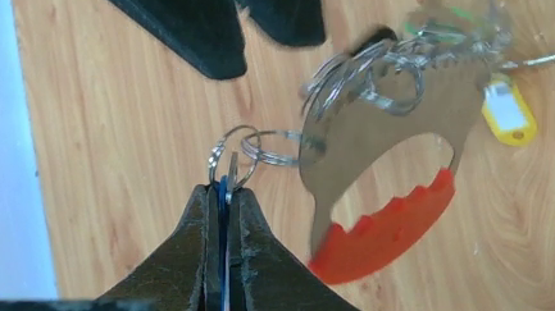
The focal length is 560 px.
How far is the yellow-tagged key from where the picture was taken?
(1) 11.9 in
(2) 5.9 in
Answer: 1
how big is the yellow-tagged key lengthwise
(1) 3.1 in
(2) 1.6 in
Answer: 2
